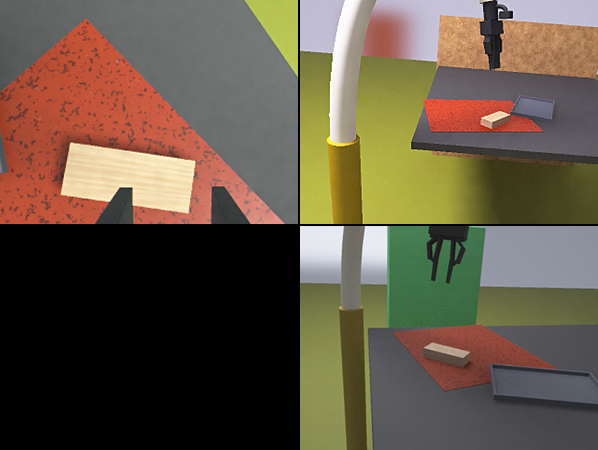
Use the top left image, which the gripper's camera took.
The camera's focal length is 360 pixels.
I want to know how far the block seen at [128, 170] is from the camera.
33.8 centimetres.

In three-dimensional space, how far apart are pixel [207, 102] and the block seen at [128, 170]?
11.0 centimetres.

How far away does pixel [71, 186] sit from the point where this was shot?
33.7 centimetres.

Based on this photo, what's the distance between pixel [196, 175] and pixel [77, 212]?
12.3 centimetres.

Distance of pixel [196, 175] from the lens?
36.1 centimetres.

Distance of pixel [68, 221] from camera < 60 centimetres? Answer yes or no.
Yes.

Quick one: depth of pixel [193, 92]?
37.8 centimetres.

